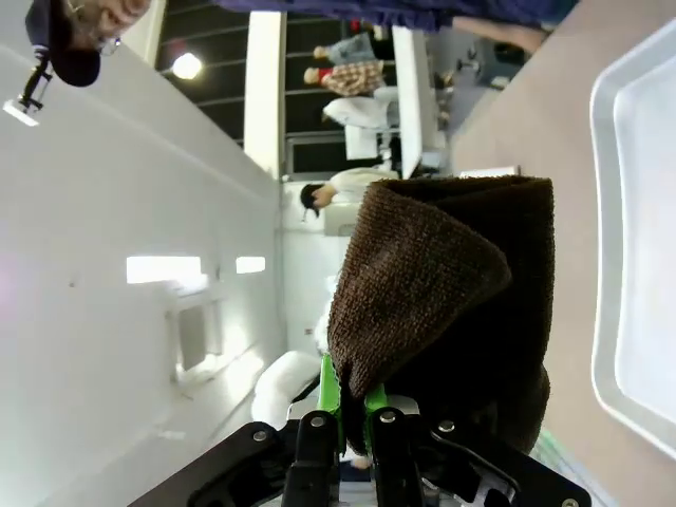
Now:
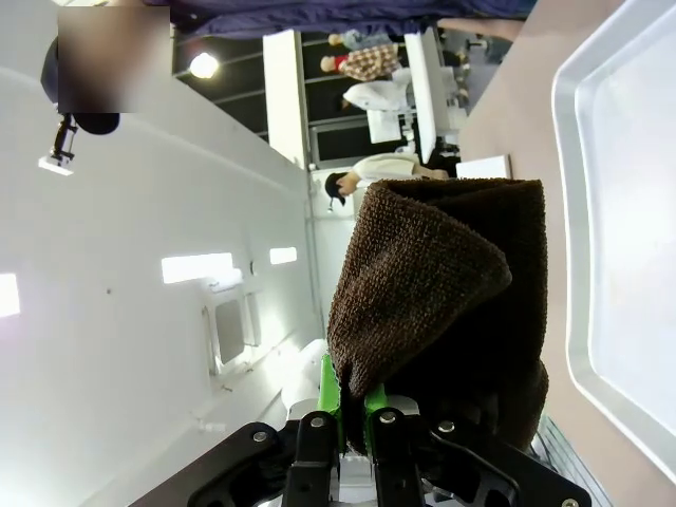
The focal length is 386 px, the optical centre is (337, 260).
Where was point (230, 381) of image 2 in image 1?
[191, 390]
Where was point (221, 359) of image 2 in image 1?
[182, 366]
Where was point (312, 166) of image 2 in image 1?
[285, 177]
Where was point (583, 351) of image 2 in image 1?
[610, 371]
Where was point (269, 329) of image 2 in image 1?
[233, 338]
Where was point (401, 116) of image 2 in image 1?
[380, 135]
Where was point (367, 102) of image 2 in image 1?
[346, 118]
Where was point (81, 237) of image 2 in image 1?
[48, 226]
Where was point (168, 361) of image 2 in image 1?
[128, 365]
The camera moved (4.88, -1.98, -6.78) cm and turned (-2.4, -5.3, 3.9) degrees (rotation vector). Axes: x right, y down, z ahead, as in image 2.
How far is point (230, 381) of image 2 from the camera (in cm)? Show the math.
In image 1: (191, 390)
Lens distortion: too large to triangulate
Depth by eye ≈ 312.3 cm
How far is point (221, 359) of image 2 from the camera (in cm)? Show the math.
In image 1: (182, 366)
Lens distortion: too large to triangulate
Depth by eye ≈ 305.0 cm
